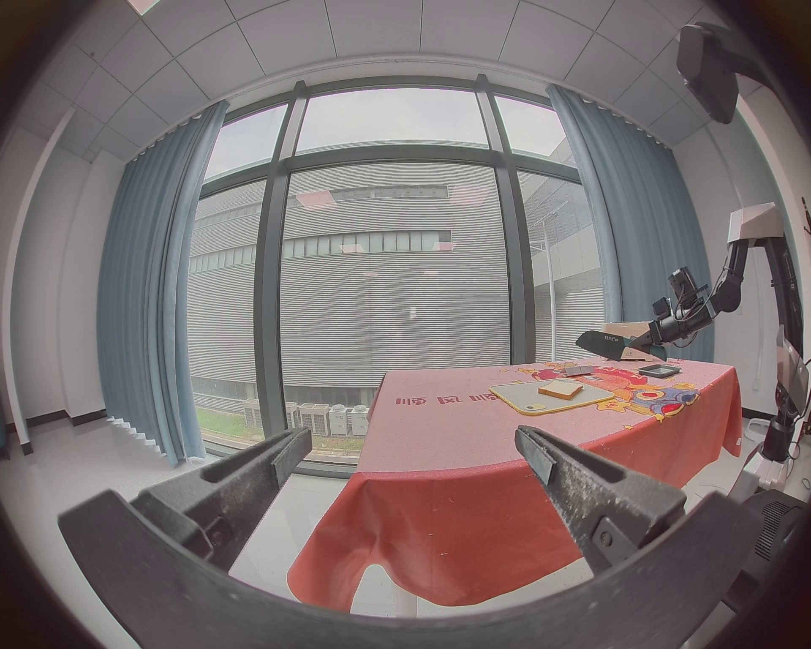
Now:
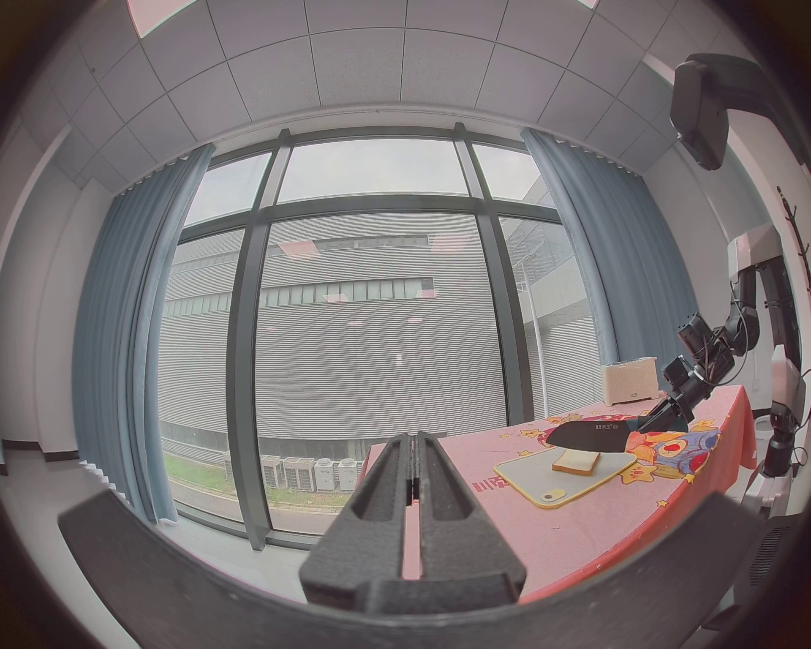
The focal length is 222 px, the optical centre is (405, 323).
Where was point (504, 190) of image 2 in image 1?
[526, 144]
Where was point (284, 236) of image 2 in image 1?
[303, 186]
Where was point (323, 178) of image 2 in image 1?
[342, 128]
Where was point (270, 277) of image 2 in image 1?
[289, 228]
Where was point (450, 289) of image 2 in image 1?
[467, 242]
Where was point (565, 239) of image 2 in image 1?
[585, 200]
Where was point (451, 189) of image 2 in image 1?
[471, 139]
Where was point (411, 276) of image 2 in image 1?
[428, 229]
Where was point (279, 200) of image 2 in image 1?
[297, 151]
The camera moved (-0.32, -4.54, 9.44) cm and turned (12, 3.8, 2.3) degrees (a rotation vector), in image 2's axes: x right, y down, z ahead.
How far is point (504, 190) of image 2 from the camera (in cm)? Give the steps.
Match in image 1: (526, 144)
Lens distortion: too large to triangulate
Depth by eye ≈ 143.6 cm
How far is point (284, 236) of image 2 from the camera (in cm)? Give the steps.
Match in image 1: (303, 186)
Lens distortion: too large to triangulate
Depth by eye ≈ 123.8 cm
